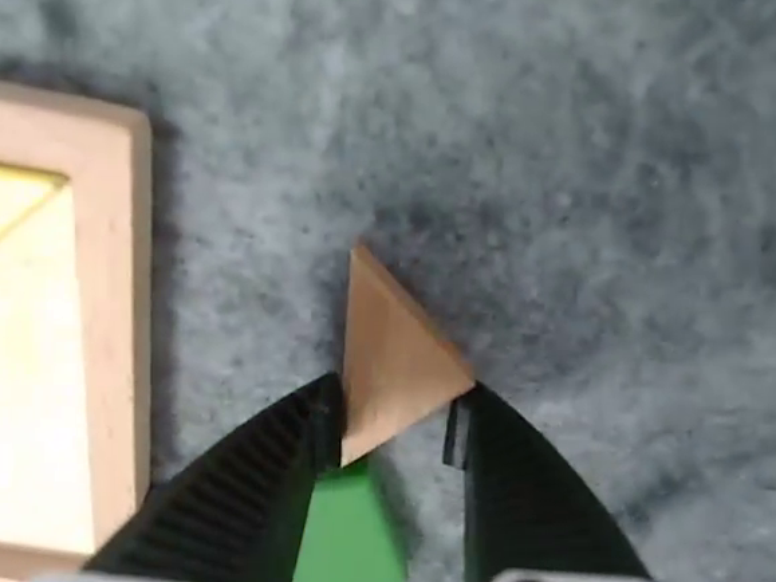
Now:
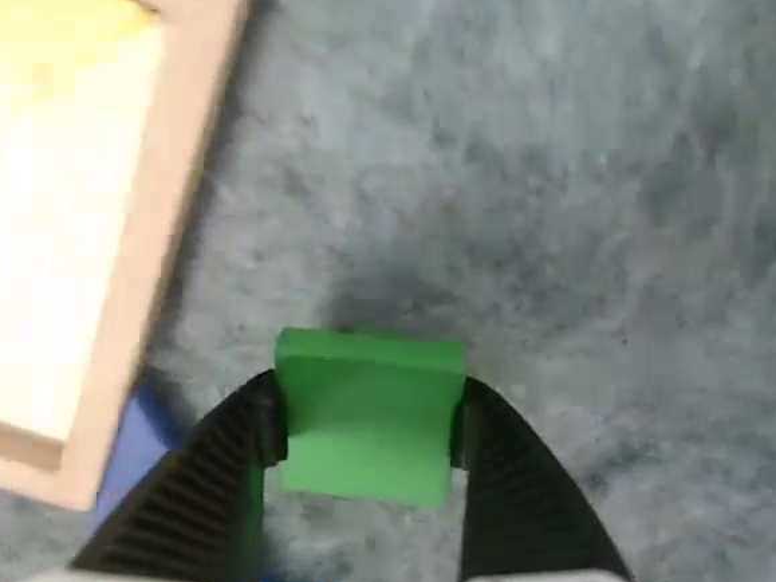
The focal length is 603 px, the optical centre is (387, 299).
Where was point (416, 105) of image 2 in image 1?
[347, 191]
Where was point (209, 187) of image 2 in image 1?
[166, 310]
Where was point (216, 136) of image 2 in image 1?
[158, 261]
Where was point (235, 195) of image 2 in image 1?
[193, 311]
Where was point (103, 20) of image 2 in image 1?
[9, 192]
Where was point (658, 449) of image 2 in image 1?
[701, 478]
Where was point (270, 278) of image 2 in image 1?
[250, 380]
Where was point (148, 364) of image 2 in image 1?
[157, 477]
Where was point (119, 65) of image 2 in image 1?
[42, 223]
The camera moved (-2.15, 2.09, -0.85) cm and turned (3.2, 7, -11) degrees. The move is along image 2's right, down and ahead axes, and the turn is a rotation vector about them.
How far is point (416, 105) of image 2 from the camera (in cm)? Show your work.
In image 1: (347, 191)
Lens distortion: small
Without the rotation = (347, 191) rotated by (-3.2, -7, 11) degrees = (292, 211)
Parallax in x = 292 - 416 = -124 px
Pixels from centre = 292 - 387 = -95 px
Depth = (focal length * move right - pixels from centre * move ahead) / parallax = (603 * (-2.15) - (-95) * (-0.85)) / (-124) = (-1296.45 - 80.75) / (-124) = -1377.2 / (-124) = 11.1 cm
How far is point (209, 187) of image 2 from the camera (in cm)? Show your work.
In image 1: (166, 310)
Lens distortion: small
Without the rotation = (166, 310) rotated by (-3.2, -7, 11) degrees = (77, 293)
Parallax in x = 77 - 209 = -132 px
Pixels from centre = 77 - 387 = -310 px
Depth = (focal length * move right - pixels from centre * move ahead) / parallax = (603 * (-2.15) - (-310) * (-0.85)) / (-132) = (-1296.45 - 263.5) / (-132) = -1559.95 / (-132) = 11.8 cm
